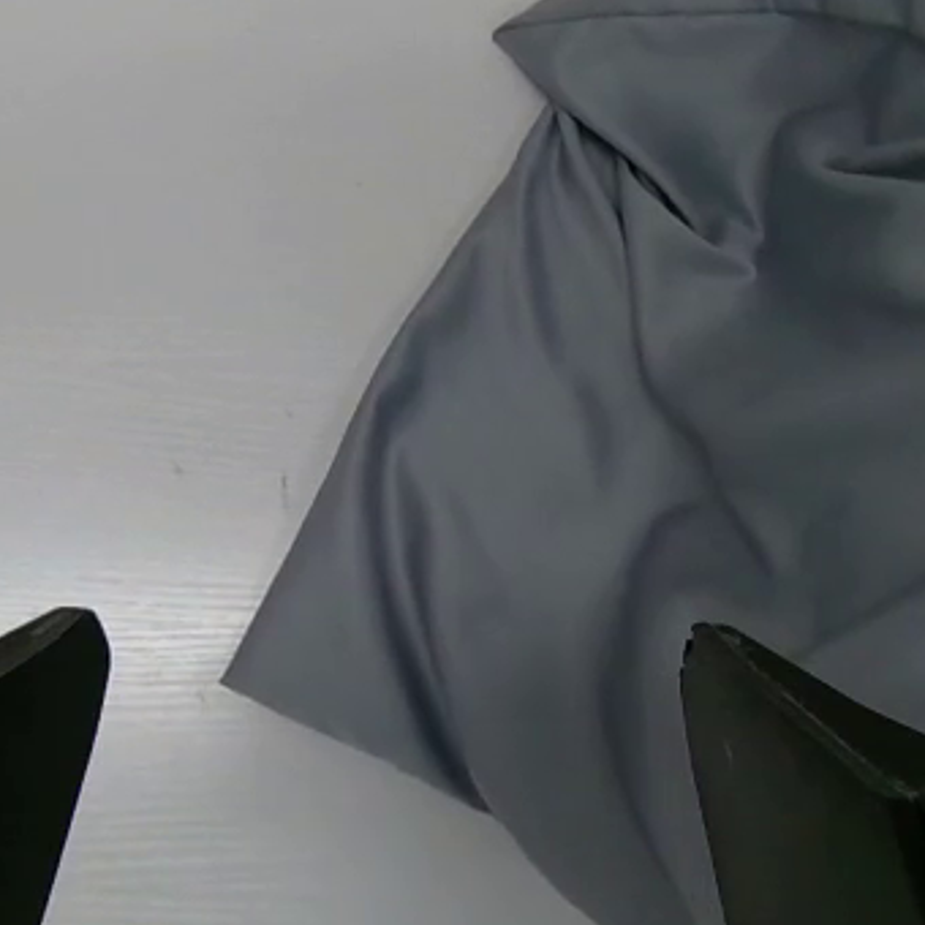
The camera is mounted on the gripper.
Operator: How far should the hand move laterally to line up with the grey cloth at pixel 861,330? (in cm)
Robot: 15.6 centimetres to the right.
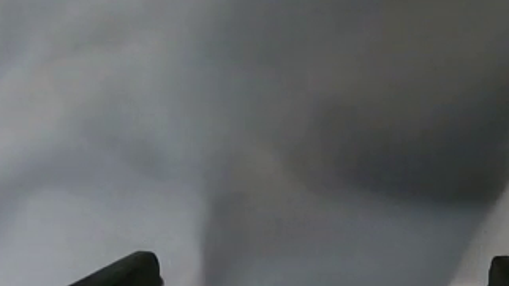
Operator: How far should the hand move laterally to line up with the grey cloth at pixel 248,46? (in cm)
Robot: 1.6 centimetres to the left.
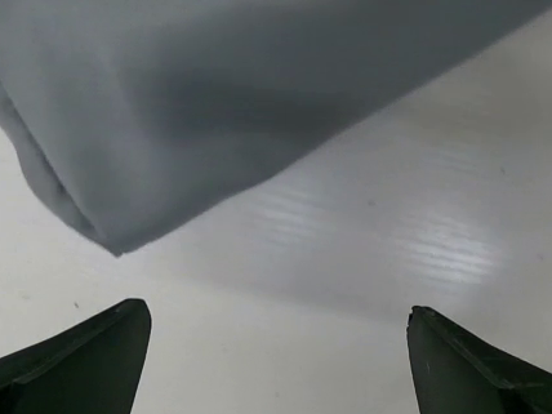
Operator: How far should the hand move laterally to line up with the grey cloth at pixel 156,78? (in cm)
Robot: 4.6 centimetres to the left.
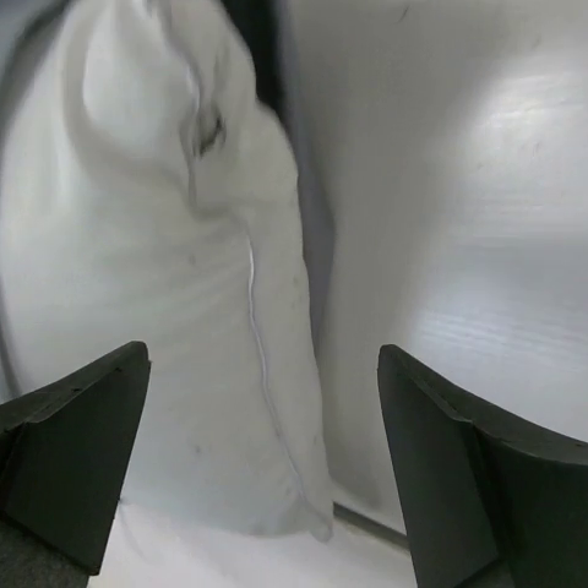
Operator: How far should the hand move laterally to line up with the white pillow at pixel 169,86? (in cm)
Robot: 3.8 centimetres to the left.
